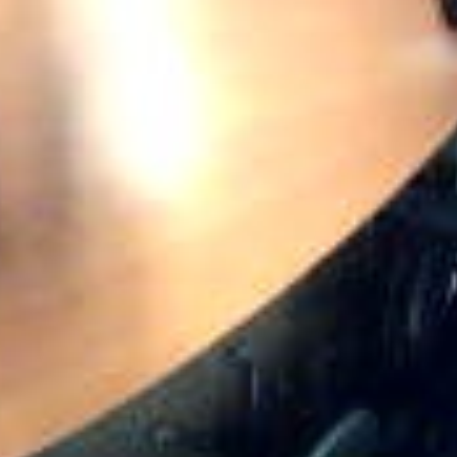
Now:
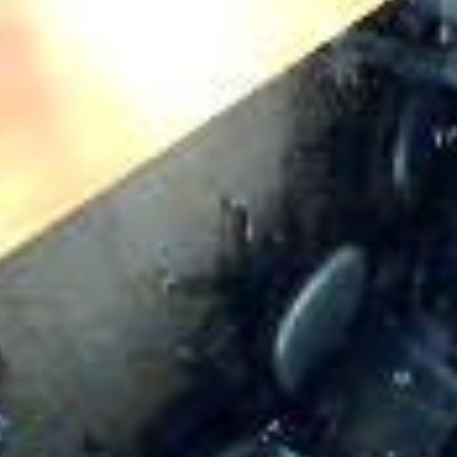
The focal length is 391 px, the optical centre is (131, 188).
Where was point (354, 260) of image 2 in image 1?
[364, 420]
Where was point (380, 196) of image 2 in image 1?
[392, 347]
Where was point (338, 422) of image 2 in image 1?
out of view
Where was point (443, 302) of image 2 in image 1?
[456, 453]
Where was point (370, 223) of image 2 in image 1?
[380, 373]
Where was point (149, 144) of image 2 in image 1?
[153, 370]
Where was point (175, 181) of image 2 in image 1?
hidden
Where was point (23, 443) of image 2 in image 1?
out of view
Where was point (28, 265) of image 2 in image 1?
hidden
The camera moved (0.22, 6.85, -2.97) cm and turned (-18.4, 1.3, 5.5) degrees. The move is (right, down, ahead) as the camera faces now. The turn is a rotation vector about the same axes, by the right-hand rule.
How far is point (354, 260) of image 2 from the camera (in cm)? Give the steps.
In image 1: (364, 420)
Lens distortion: too large to triangulate
Depth by eye: about 119.4 cm
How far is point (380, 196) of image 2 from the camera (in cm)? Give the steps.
In image 1: (392, 347)
Lens distortion: too large to triangulate
Depth by eye: about 221.1 cm
